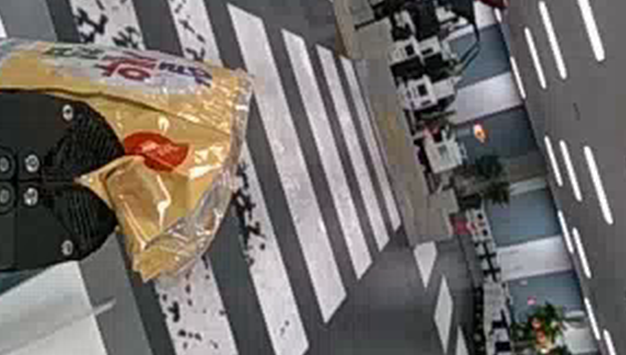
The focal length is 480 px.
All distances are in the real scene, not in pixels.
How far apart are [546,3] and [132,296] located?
25.334 feet

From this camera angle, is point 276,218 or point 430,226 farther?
point 430,226

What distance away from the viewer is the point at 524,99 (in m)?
13.264

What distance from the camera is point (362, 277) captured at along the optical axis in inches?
165.77

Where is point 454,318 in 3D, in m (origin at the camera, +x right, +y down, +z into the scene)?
(2.335, 2.362, 8.113)

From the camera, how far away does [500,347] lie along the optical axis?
29.872 feet

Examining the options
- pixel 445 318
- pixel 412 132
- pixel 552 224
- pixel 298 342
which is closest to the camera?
pixel 298 342

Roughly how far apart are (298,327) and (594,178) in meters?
6.814

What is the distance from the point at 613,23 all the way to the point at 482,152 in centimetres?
913.2

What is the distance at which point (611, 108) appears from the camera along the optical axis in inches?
227.87

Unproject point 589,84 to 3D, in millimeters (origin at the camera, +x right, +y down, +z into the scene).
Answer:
(3548, -1202, 6396)

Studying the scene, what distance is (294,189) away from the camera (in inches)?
131.27

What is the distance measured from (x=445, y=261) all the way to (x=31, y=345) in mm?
9113

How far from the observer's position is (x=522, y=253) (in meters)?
13.913

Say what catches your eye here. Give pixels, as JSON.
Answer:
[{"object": "yellow bag", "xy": [182, 126]}]

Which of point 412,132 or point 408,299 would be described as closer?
point 408,299

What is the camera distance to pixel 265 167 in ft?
9.855

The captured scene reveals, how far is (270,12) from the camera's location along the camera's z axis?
3875mm
